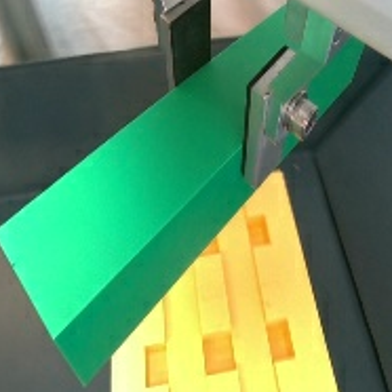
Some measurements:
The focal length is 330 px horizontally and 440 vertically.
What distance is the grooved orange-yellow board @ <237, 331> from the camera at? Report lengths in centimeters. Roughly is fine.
37 cm
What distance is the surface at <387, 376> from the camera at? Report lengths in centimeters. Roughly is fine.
37 cm
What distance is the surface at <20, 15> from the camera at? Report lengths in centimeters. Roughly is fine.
47 cm
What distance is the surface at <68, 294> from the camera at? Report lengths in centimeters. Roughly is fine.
11 cm
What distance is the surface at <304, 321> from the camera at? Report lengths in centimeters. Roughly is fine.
36 cm
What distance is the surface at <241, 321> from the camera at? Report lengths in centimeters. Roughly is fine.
37 cm
